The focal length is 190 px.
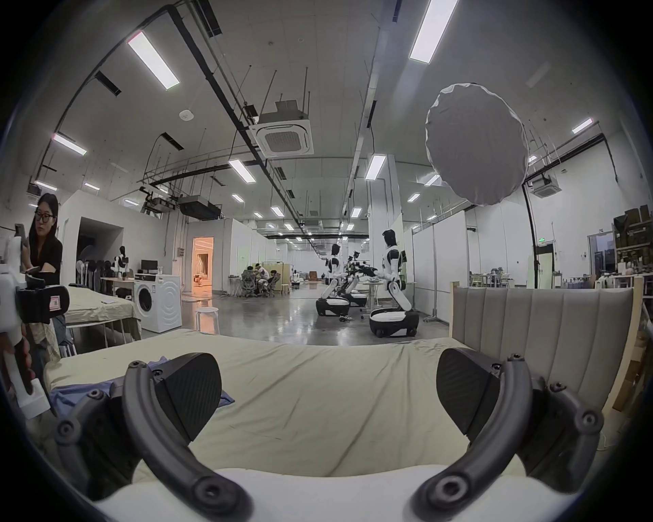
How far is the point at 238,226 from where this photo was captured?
761.0 centimetres

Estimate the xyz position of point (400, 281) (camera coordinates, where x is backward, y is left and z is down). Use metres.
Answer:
(-2.729, -1.098, 0.307)

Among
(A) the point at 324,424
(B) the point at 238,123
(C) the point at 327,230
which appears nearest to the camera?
(A) the point at 324,424

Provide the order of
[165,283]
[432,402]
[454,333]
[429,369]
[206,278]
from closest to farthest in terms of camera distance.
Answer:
[432,402] < [429,369] < [454,333] < [165,283] < [206,278]

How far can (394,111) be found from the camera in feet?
13.57

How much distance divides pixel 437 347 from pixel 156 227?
917.4cm

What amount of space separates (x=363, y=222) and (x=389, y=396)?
27.883 ft

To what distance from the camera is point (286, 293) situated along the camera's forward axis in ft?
25.63

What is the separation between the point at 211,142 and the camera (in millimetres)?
5070

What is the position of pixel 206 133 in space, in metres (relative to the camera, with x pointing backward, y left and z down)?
(-4.555, 3.853, -4.137)

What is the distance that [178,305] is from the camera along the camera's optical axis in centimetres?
246.5

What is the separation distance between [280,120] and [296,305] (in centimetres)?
473.2

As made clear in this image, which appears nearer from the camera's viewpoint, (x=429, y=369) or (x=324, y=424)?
(x=324, y=424)

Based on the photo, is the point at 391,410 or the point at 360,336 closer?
the point at 391,410

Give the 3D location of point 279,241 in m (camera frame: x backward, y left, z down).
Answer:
(-8.725, 2.171, -0.897)

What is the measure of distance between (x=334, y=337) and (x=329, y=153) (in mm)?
6381

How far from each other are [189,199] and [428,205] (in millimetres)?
10477

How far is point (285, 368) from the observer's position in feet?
2.58

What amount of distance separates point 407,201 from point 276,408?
950.7cm

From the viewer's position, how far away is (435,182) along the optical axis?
7203 mm

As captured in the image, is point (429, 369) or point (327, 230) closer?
point (429, 369)

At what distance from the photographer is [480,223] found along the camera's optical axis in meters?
7.49

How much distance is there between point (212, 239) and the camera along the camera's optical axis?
743.1 cm
